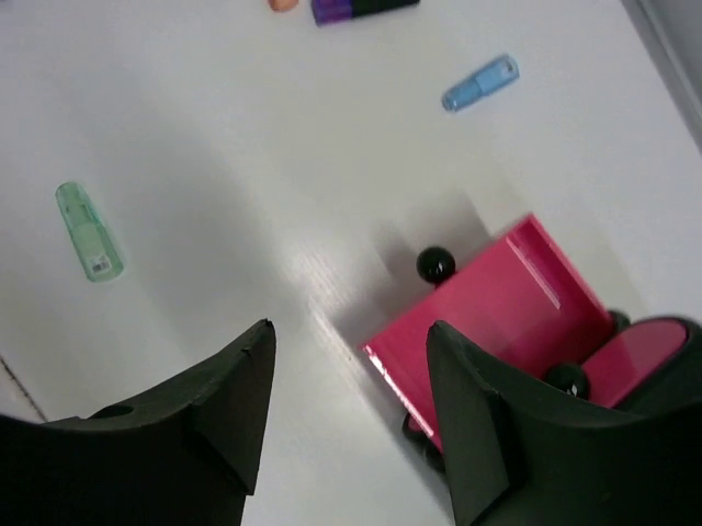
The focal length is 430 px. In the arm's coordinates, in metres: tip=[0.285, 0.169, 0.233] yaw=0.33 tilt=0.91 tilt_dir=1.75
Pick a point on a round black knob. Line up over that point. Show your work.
Round black knob: at (434, 262)
Going straight down, the gripper lands at: (304, 304)
Error right in the picture ≈ 0.093 m
Error up in the picture ≈ 0.034 m
Picture right, in the arm's axes = (cos(yaw), sin(yaw)) = (cos(0.33), sin(0.33)) = (0.946, 0.324)
Picture up, in the arm's axes = (-sin(yaw), cos(yaw)) = (-0.324, 0.946)
Move = error right × picture right + error up × picture up = 0.093 × (0.946, 0.324) + 0.034 × (-0.324, 0.946) = (0.077, 0.062) m
New position = tip + move = (0.285, 0.169) + (0.077, 0.062) = (0.362, 0.231) m
Length of the move = √(0.077² + 0.062²) = 0.099 m
Lined up to begin with (within 0.02 m)? 0.099 ≥ 0.02, so no
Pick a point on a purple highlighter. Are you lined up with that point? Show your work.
Purple highlighter: at (325, 16)
Going straight down, the gripper lands at: (304, 304)
Error right in the picture ≈ 0.019 m
Error up in the picture ≈ 0.264 m
Picture right, in the arm's axes = (cos(yaw), sin(yaw)) = (cos(0.33), sin(0.33)) = (0.946, 0.324)
Picture up, in the arm's axes = (-sin(yaw), cos(yaw)) = (-0.324, 0.946)
Move = error right × picture right + error up × picture up = 0.019 × (0.946, 0.324) + 0.264 × (-0.324, 0.946) = (-0.068, 0.256) m
New position = tip + move = (0.285, 0.169) + (-0.068, 0.256) = (0.217, 0.425) m
Length of the move = √((-0.068)² + 0.256²) = 0.265 m
Lined up (within 0.02 m)? 0.265 ≥ 0.02, so no
